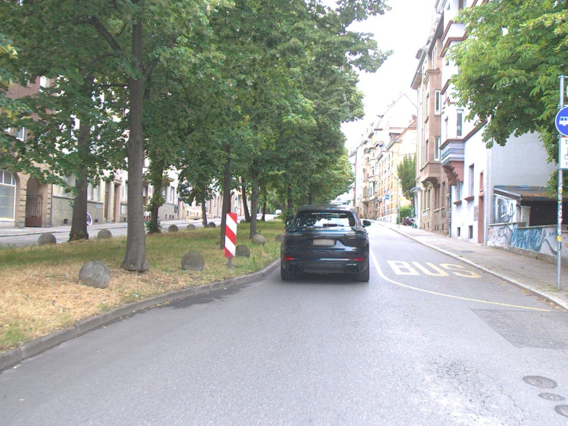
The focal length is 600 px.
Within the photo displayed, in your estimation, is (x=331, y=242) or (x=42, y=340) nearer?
(x=42, y=340)

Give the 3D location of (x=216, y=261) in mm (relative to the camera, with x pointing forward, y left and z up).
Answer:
(14829, 1647, -1150)

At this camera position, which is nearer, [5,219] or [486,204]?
[486,204]

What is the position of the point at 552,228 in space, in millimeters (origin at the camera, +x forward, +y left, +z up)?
(18856, -8604, -494)

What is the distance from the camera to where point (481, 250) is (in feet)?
78.2

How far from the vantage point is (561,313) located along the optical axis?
31.9 feet

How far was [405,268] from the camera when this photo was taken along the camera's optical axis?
16.4 m

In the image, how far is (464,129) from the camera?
3336 centimetres

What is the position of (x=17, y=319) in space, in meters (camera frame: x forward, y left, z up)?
(7.07, 3.08, -1.17)

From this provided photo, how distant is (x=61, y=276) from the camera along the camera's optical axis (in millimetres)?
10144

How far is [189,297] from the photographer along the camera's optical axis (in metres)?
10.7

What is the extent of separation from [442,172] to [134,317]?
35.5 meters

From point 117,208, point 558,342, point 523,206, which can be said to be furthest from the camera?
point 117,208

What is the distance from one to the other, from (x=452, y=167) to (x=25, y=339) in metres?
30.4

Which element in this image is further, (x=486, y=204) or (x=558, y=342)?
(x=486, y=204)

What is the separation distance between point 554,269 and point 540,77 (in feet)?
17.0

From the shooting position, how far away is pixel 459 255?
20979mm

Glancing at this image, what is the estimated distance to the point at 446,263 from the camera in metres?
18.4

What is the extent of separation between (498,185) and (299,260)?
58.6ft

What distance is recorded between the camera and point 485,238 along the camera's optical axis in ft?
90.2

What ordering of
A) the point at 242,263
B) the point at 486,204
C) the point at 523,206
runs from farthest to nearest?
the point at 486,204 → the point at 523,206 → the point at 242,263

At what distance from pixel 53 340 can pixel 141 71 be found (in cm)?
602

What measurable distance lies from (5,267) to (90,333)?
4.22 metres
